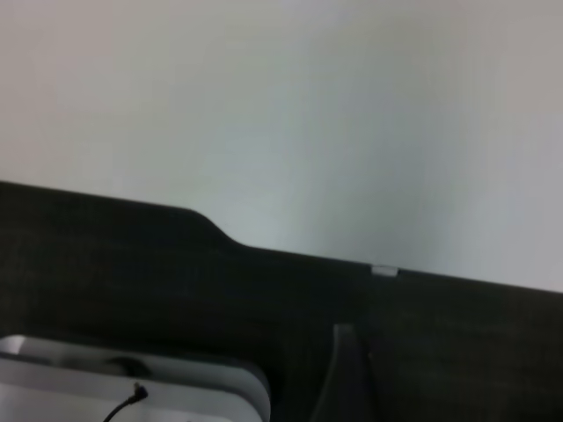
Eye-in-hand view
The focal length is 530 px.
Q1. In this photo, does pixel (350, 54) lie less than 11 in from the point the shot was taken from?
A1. Nope

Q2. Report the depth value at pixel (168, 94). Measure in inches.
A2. 18.8

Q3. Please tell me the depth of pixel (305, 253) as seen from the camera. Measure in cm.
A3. 46.9

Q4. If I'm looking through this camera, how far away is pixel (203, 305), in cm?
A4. 89.3

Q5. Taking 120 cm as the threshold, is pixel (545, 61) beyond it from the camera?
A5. Nope

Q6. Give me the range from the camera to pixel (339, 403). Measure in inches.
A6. 3.5

